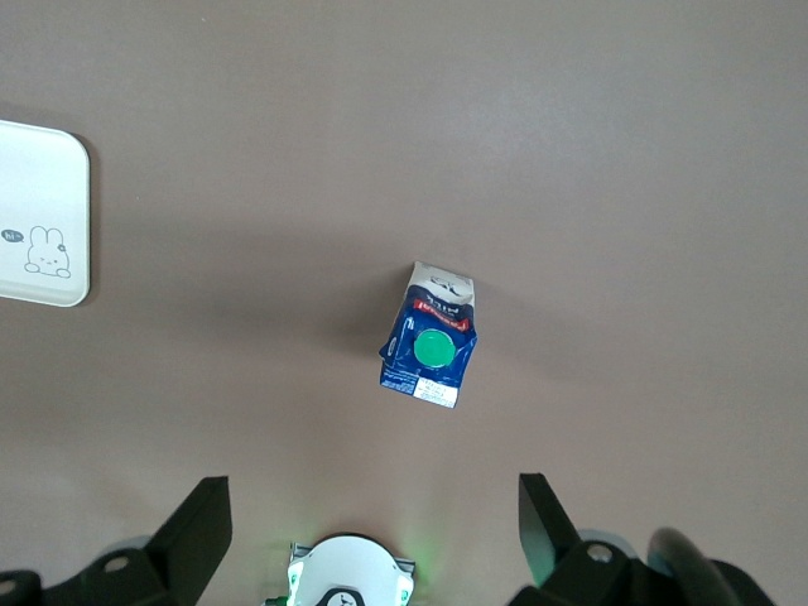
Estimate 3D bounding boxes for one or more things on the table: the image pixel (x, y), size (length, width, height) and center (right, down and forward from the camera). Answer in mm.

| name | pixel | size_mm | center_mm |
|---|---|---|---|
| blue milk carton | [427, 352] | [87, 74, 209] | [27, 17, 516] |

